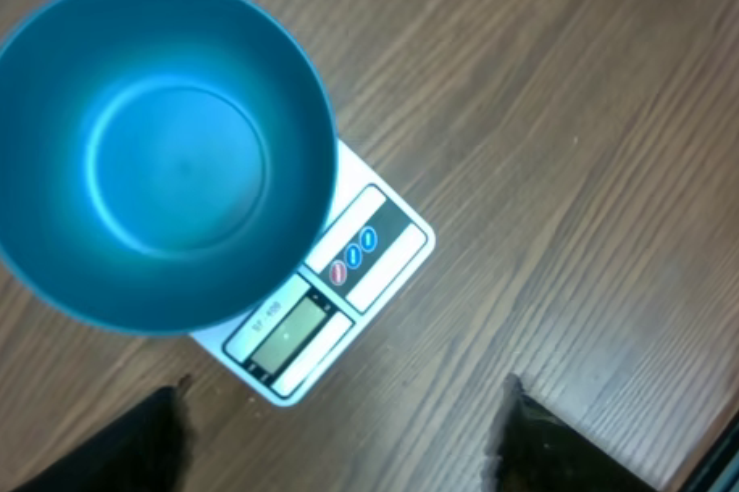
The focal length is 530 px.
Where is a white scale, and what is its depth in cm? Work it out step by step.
Position in the image: (281, 342)
Edge pixels: (238, 376), (391, 190)
Span in pixels = √((391 - 238)² + (376 - 190)²) = 241 px
Actual span ≈ 15.2 cm
Distance from the camera = focal length × actual span / span in pixels = 530 × 15.2 / 241 = 33.4 cm
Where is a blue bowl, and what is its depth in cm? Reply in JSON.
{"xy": [152, 134], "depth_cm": 30.5}
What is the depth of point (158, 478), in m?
0.084
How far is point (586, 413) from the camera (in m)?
0.374
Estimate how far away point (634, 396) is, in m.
0.379
